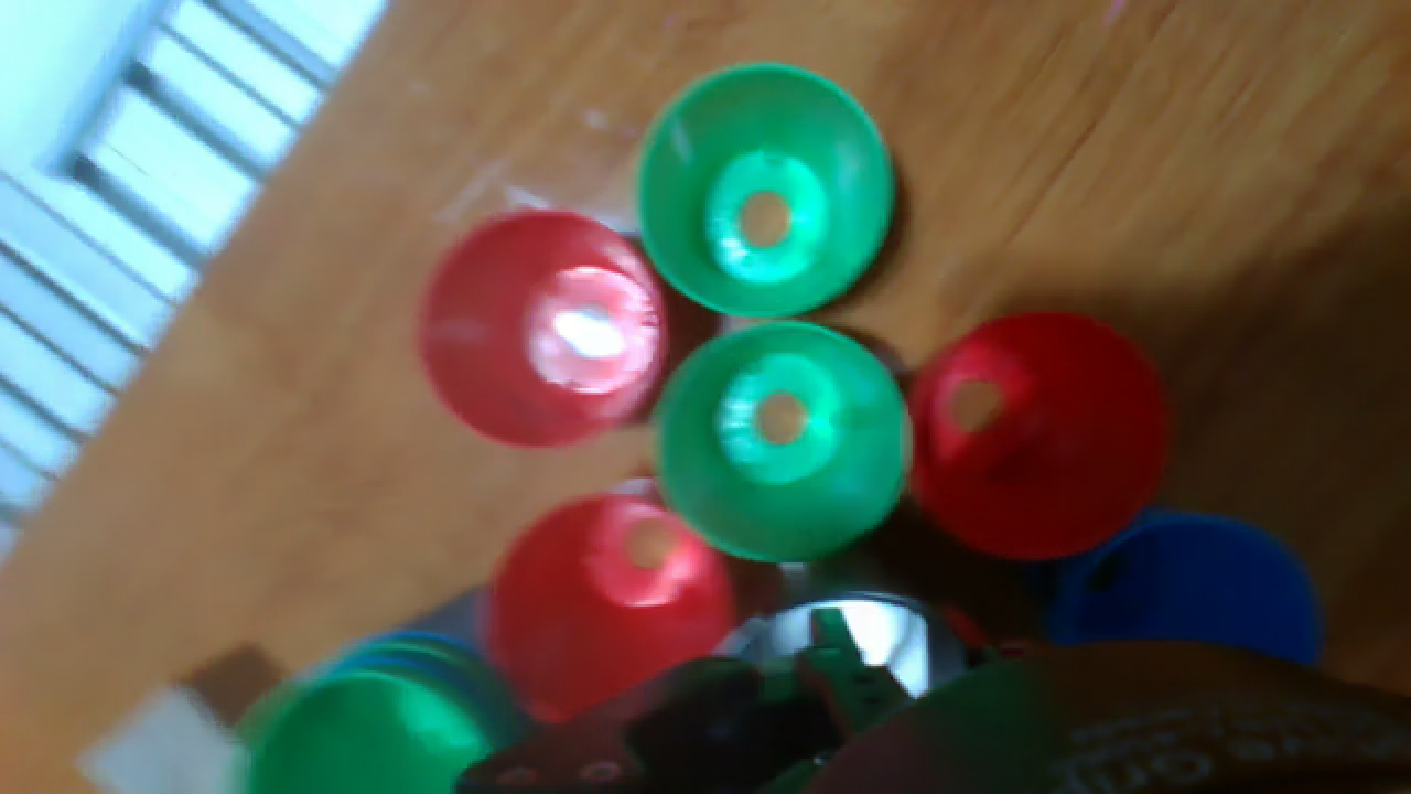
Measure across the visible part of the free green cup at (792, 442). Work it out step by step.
True span ≈ 7.9 cm
Endpoints: (658, 442), (907, 442)
Apparent span = 907 − 658 = 249 px
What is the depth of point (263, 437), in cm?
41.2
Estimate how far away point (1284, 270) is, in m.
0.383
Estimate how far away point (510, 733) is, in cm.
30.4
